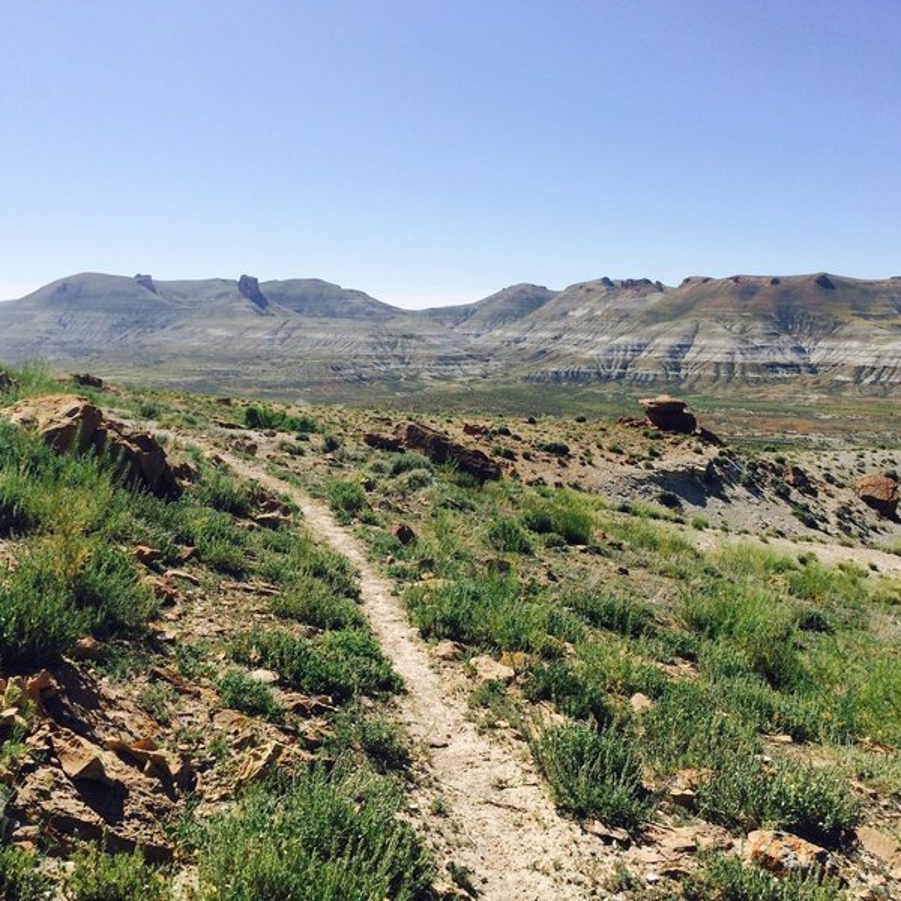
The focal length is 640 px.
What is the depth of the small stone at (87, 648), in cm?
537.7
